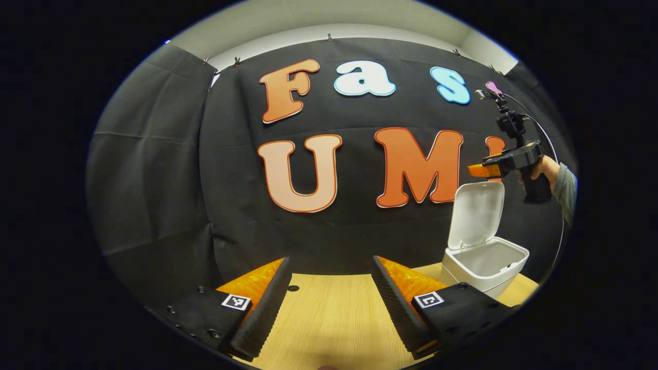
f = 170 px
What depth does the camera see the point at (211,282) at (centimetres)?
The camera is 34.5 cm from the point at (211,282).
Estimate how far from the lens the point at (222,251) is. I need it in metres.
I'd say 0.394 m.
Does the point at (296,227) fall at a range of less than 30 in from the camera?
Yes.
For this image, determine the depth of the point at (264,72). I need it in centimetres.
Maybe 34.3 cm.
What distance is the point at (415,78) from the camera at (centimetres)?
Around 28.4 cm.
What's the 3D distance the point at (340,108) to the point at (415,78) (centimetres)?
Somewhere around 23.5 cm.
